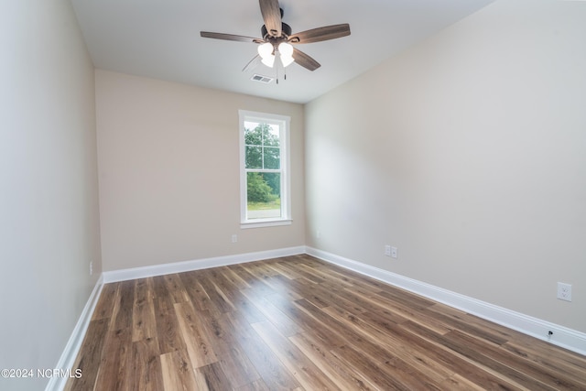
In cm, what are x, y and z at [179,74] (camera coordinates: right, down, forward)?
(-151, -160, 348)

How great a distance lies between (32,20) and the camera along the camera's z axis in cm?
139

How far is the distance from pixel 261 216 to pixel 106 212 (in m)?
2.20

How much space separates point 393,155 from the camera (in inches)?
125

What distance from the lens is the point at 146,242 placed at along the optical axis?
3605mm

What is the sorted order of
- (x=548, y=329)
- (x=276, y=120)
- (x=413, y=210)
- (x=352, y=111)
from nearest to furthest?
(x=548, y=329), (x=413, y=210), (x=352, y=111), (x=276, y=120)

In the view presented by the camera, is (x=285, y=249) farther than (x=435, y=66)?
Yes

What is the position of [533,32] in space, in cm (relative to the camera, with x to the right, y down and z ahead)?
(186, -126, 204)

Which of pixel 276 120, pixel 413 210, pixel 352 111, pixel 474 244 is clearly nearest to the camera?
pixel 474 244

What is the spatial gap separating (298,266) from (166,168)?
2405mm

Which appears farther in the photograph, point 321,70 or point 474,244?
point 321,70

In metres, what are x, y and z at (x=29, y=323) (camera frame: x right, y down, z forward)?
(-1.22, 0.59, 1.22)

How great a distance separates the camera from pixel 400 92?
3.06 meters

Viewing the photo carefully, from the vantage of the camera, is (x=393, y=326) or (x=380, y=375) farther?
(x=393, y=326)

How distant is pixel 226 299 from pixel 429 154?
2.66 meters

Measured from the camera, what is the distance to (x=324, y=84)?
154 inches

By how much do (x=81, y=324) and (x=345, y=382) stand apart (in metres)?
2.10

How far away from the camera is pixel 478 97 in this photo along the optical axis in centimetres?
237

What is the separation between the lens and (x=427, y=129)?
2805mm

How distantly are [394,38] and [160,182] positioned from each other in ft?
11.1

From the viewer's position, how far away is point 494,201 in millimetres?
2297

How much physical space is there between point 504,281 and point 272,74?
3.38 meters

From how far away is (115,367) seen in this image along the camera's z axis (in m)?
1.75
